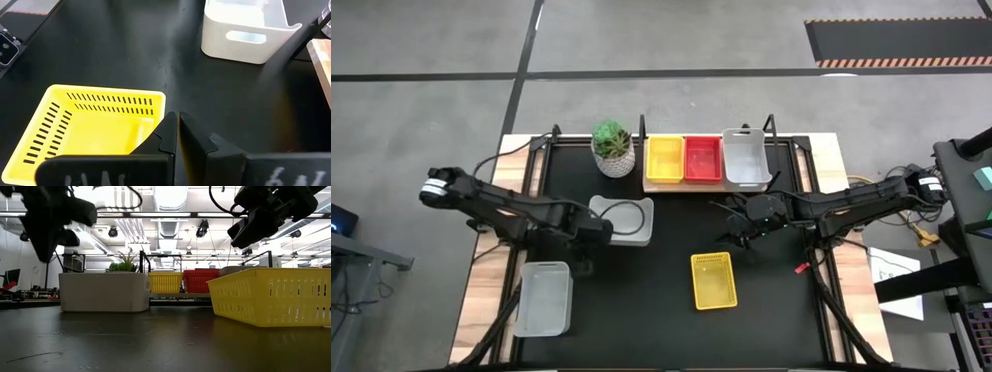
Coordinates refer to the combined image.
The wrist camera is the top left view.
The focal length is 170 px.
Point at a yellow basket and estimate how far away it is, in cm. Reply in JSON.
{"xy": [93, 124], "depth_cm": 24.4}
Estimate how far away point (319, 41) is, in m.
0.263
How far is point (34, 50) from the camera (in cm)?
32.8
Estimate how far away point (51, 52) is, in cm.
32.4
